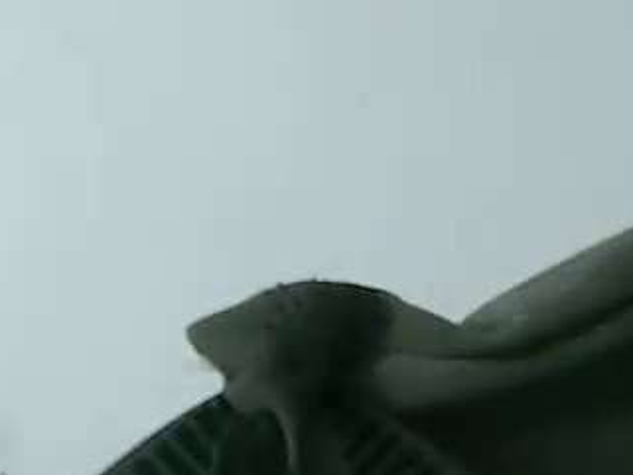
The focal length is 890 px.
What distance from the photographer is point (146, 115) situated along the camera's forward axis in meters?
0.559

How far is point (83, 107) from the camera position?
0.553 meters

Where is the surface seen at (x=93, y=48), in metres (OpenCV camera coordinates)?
(-0.134, -0.114, 0.543)

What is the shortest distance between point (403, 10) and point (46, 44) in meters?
0.218

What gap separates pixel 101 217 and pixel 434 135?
222 mm

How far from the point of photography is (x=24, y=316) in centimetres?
59.3

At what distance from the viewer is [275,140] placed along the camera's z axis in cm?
57.3

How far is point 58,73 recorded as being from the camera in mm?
545

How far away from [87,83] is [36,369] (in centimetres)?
19.8

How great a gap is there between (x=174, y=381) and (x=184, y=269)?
3.27 inches

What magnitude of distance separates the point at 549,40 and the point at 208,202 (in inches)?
9.58

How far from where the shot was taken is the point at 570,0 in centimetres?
56.7

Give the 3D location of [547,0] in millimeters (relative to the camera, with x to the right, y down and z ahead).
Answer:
(147, -150, 566)

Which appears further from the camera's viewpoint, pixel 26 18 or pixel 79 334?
pixel 79 334

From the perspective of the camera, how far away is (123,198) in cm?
57.3

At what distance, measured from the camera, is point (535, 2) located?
565mm

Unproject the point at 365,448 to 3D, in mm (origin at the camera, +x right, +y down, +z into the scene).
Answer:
(6, 27, 113)

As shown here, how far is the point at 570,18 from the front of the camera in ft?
1.871

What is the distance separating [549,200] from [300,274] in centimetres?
17.5
